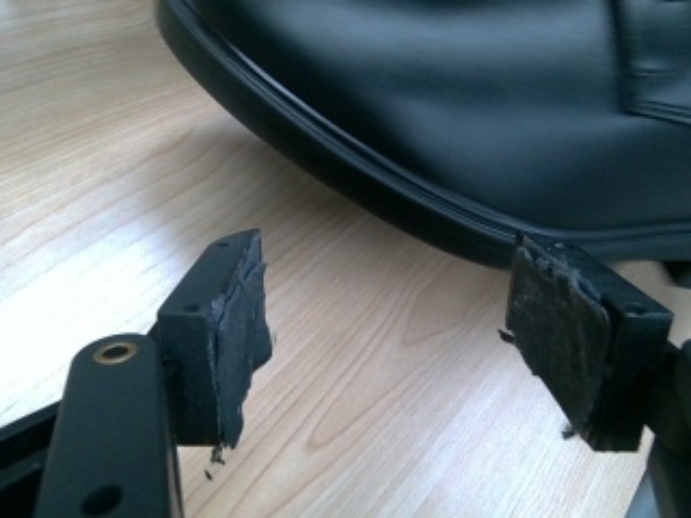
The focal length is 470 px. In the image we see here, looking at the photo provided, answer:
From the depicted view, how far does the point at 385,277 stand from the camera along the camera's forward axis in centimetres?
21.0

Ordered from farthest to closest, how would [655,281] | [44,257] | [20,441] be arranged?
[655,281] → [44,257] → [20,441]

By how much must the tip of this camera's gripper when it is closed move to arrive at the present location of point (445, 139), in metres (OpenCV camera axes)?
(0.022, -0.039, 0.032)

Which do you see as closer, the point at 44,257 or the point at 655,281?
the point at 44,257

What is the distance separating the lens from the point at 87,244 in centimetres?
16.9

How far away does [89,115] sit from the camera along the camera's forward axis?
18.7 centimetres

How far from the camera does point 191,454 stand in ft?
0.517

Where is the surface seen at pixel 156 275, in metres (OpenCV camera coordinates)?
(-0.071, 0.006, 0.174)

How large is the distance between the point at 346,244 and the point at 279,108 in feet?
0.263

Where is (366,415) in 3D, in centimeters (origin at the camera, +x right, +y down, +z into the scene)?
(0.8, 6.2, 18.5)

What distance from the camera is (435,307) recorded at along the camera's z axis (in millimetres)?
214

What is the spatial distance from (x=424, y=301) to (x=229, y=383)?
0.144m

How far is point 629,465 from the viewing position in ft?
0.733

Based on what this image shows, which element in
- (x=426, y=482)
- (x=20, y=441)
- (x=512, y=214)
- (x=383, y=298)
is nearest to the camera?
(x=20, y=441)

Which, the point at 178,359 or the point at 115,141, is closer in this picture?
the point at 178,359

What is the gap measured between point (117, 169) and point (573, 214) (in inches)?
6.49

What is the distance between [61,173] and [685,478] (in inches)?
7.83

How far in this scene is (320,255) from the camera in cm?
20.2

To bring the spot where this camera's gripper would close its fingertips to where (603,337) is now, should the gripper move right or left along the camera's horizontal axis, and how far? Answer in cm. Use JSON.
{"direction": "right", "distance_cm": 3.0}

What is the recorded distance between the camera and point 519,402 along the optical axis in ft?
0.699

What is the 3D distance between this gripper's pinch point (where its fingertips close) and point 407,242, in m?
0.112

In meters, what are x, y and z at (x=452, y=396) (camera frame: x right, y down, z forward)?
(0.046, 0.059, 0.202)

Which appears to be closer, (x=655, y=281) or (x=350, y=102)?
(x=350, y=102)

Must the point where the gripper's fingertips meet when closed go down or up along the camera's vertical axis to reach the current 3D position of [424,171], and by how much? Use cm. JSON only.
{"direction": "up", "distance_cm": 2.9}

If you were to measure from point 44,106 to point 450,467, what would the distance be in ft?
0.708

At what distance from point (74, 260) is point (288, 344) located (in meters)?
0.083

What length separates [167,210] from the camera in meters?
0.184
